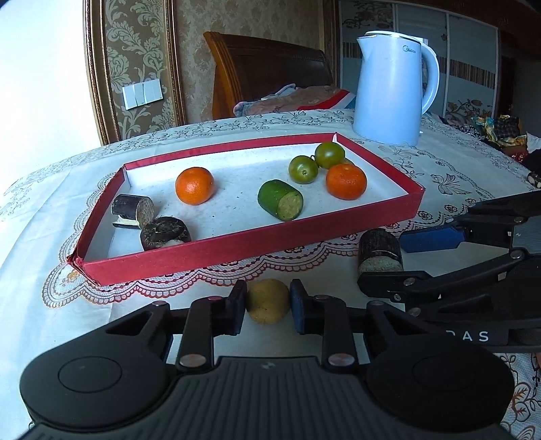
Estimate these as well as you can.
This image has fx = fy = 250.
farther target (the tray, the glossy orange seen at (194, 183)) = glossy orange
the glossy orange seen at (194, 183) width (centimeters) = 4
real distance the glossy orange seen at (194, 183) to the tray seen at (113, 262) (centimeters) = 12
